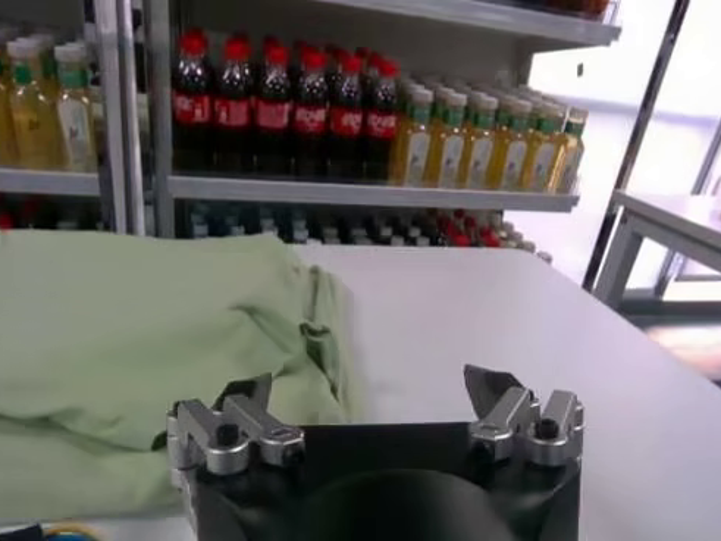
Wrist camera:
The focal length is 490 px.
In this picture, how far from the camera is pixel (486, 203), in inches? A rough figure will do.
Around 41in
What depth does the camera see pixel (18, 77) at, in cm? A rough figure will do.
Around 78cm
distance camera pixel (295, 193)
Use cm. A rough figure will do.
Around 94cm
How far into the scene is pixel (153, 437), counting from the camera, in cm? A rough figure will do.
Around 24cm
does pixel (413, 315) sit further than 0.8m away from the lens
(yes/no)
No
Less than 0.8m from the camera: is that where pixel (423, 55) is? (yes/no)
No
